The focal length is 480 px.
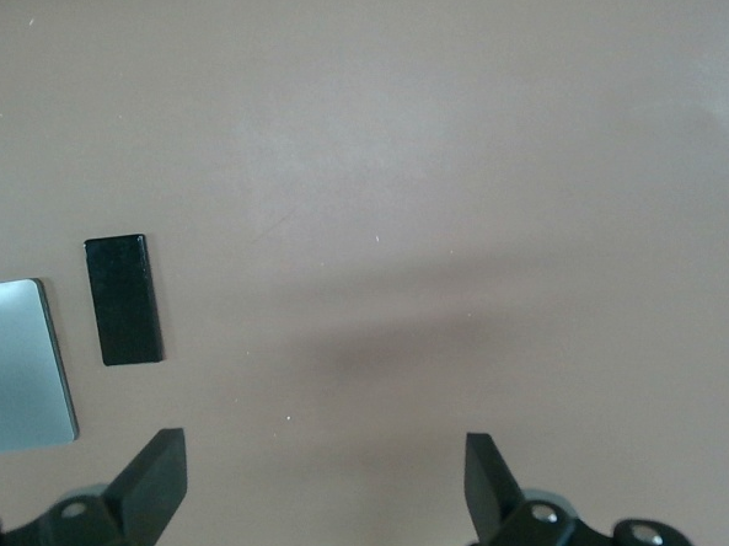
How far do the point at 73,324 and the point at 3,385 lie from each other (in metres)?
0.120

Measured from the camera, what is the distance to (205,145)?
1.811 feet

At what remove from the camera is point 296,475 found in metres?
0.610

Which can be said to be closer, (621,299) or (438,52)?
(438,52)

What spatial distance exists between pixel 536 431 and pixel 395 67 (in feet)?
1.555

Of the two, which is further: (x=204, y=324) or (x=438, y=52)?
(x=204, y=324)

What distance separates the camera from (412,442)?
0.602m

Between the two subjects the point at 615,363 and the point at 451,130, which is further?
the point at 615,363

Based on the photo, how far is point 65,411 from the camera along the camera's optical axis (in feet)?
1.947

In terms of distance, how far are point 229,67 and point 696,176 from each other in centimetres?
55.8

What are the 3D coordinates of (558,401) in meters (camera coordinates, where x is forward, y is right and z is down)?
(0.593, 0.242, 0.160)

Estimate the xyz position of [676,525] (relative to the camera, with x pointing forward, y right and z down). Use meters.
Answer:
(0.615, 0.404, 0.327)

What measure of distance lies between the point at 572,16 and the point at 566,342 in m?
0.378

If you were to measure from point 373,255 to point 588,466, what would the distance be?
386 millimetres

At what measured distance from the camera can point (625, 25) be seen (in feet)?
1.740

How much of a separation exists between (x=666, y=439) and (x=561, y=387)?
0.154 meters

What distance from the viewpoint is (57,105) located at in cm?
54.6

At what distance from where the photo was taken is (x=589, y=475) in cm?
60.7

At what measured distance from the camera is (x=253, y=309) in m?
0.579

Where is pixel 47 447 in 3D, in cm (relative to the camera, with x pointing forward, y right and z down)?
(60.5, -40.8, 22.4)

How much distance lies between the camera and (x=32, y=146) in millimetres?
553
